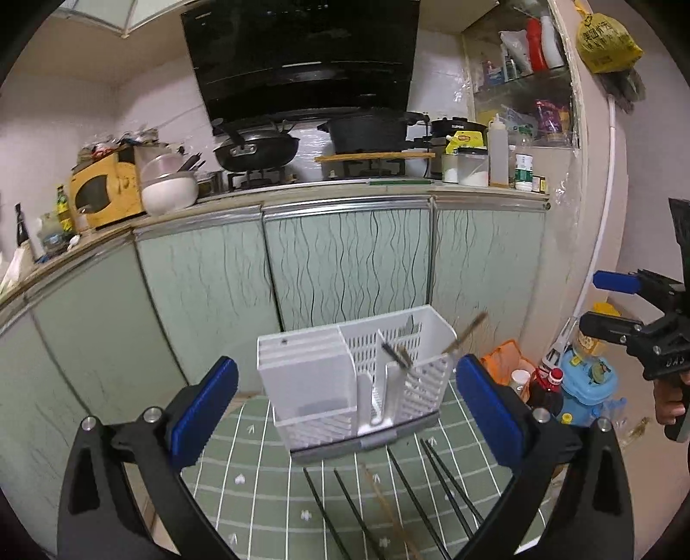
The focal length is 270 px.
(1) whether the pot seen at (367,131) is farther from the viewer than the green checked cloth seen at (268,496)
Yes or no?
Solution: Yes
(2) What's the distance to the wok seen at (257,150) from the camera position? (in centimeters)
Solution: 73.0 centimeters
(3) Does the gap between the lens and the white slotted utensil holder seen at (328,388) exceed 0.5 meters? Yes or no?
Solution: No
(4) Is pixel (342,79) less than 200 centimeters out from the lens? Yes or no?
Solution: Yes
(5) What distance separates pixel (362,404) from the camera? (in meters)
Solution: 0.307 meters
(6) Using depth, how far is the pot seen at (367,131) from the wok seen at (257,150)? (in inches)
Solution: 14.2 inches
